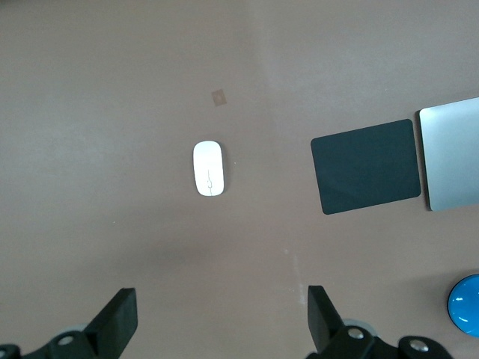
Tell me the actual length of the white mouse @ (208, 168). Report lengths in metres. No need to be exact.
0.11 metres
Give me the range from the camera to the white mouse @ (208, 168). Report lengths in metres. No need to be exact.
0.59 metres
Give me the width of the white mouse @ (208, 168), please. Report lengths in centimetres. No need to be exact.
6 centimetres
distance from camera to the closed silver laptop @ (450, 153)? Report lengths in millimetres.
587 millimetres
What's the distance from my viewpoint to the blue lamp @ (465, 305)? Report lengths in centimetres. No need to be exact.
61 centimetres
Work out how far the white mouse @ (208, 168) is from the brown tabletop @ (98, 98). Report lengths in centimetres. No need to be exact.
27 centimetres
